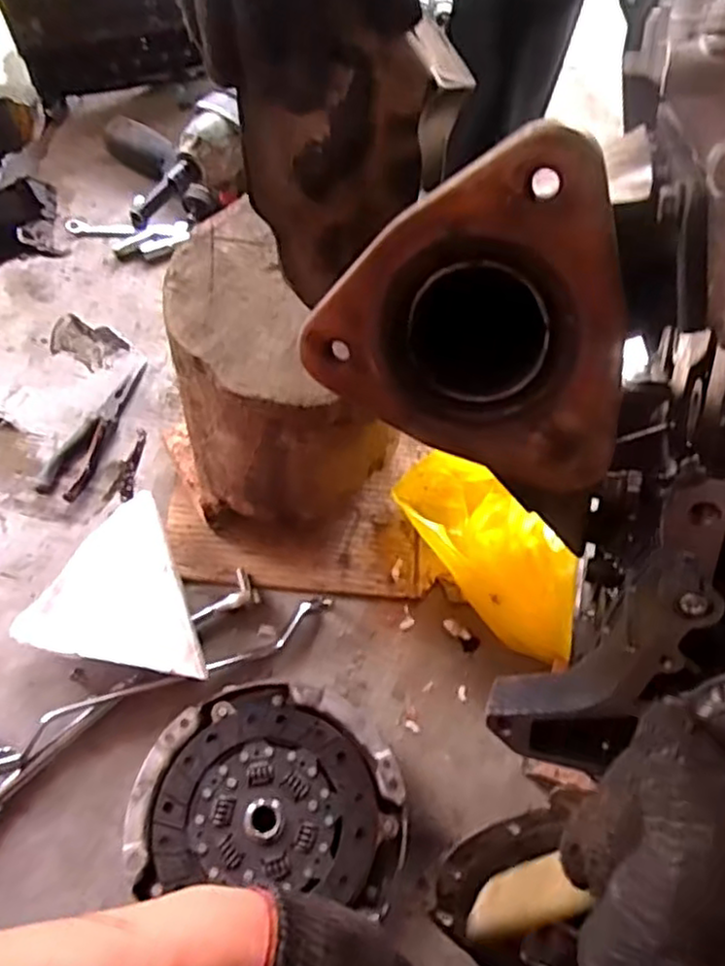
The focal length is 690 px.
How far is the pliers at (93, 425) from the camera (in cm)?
78.1
